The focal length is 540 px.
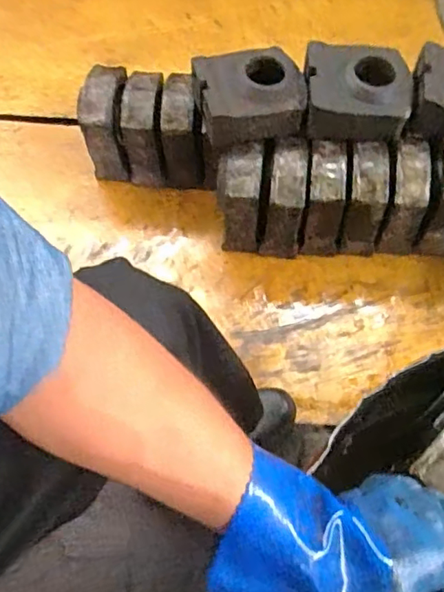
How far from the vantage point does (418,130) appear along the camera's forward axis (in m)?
0.997

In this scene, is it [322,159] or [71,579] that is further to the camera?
[322,159]

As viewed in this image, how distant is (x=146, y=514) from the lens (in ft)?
2.623

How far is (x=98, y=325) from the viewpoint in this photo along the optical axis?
0.315 m

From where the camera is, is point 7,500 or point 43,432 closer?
point 43,432

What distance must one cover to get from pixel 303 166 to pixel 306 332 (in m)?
0.301

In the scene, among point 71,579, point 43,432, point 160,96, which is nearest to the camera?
point 43,432

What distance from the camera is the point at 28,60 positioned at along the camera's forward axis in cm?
144.2

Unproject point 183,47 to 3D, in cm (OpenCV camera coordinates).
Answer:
(-9.9, -66.0, 150.1)

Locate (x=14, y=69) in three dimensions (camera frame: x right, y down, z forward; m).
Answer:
(-0.516, -0.563, 1.440)

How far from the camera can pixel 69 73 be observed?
1.439m

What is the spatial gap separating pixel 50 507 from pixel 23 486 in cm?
3.0

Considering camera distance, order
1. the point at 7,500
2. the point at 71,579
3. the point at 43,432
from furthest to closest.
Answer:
the point at 71,579 → the point at 7,500 → the point at 43,432

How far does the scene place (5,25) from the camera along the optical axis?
5.344ft

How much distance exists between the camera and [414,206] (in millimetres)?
959

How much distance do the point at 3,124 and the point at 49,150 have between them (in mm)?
159

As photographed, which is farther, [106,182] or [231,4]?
[231,4]

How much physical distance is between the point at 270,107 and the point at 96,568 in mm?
799

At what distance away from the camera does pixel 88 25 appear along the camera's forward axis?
4.956 ft

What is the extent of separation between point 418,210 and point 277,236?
0.264 meters

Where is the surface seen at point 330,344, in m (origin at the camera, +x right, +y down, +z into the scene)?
(0.203, 0.091, 0.984)

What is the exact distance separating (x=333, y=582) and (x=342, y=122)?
819 mm

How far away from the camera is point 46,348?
27.8 centimetres
